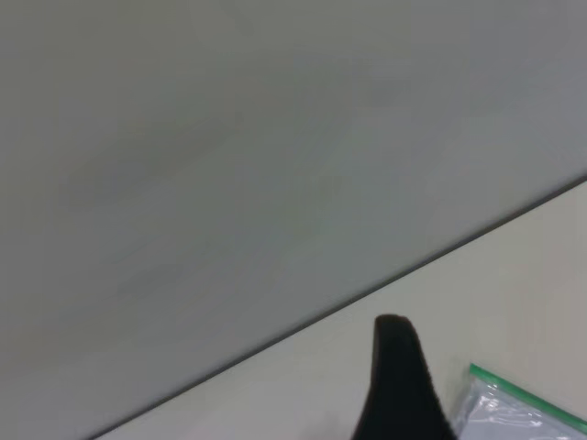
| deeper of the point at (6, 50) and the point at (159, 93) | the point at (159, 93) |
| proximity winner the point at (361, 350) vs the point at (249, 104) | the point at (249, 104) |
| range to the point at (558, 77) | 0.45 m |
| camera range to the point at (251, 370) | 0.61 m |
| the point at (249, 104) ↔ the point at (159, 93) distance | 0.06 m |
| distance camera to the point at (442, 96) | 0.40 m |
